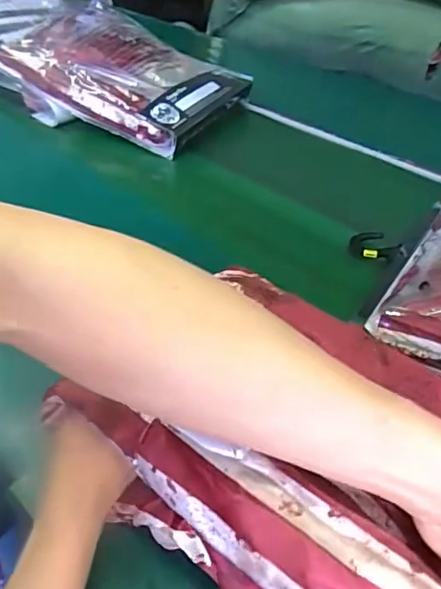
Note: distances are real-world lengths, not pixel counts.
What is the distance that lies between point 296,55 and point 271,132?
30.78 inches

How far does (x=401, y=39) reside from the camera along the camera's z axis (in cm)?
153.4

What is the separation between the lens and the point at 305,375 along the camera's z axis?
252mm

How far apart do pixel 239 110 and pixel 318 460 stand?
91.3 cm

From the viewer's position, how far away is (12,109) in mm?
1054

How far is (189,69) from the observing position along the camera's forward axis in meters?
0.980

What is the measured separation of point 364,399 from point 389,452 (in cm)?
2.8

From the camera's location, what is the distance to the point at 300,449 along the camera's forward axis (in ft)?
0.869

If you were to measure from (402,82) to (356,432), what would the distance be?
1.513m

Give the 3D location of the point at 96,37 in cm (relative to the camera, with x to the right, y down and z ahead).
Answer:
(-22.8, -47.1, 95.7)

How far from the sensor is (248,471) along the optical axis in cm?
29.9

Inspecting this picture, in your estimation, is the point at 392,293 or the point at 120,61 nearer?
the point at 392,293

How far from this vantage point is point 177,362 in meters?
0.243

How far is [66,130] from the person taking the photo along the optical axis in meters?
0.971

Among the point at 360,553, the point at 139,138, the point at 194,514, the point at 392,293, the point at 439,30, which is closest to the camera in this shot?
the point at 360,553

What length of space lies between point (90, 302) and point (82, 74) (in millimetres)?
794

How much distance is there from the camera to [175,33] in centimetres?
160.4

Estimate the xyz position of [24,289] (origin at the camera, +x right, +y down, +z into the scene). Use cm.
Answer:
(-8.7, -0.2, 23.2)

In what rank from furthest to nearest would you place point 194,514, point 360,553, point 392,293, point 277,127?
point 277,127
point 392,293
point 194,514
point 360,553

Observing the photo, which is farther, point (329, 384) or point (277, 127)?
point (277, 127)

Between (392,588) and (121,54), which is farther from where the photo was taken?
(121,54)

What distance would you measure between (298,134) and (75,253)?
33.65 inches

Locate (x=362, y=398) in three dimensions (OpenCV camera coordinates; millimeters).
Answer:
(70, 51, 255)
